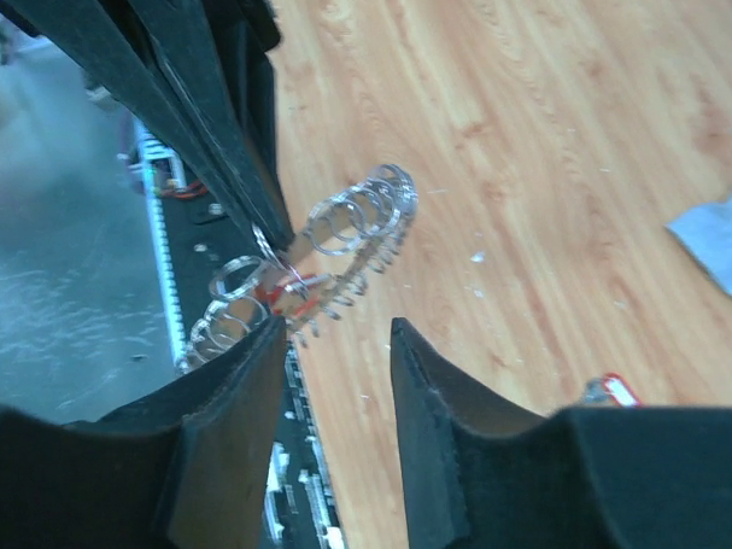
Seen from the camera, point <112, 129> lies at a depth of 24.2 inches.
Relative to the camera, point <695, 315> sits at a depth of 19.9 inches.
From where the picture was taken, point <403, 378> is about 4.8 inches away.
